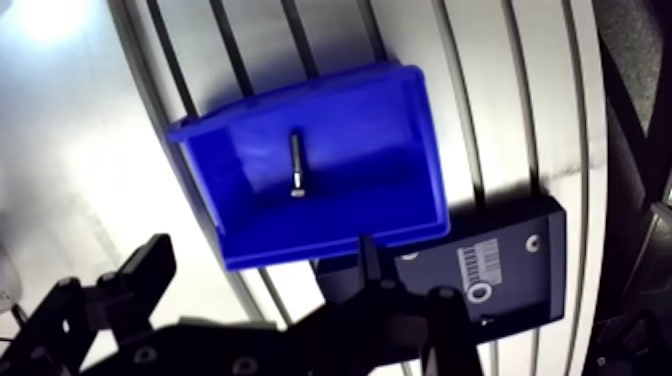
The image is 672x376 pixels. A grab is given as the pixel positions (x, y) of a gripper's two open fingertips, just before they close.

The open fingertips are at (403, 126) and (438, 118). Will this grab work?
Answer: Yes

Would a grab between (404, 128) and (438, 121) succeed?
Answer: Yes

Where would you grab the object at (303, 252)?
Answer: [[344, 42], [356, 112]]

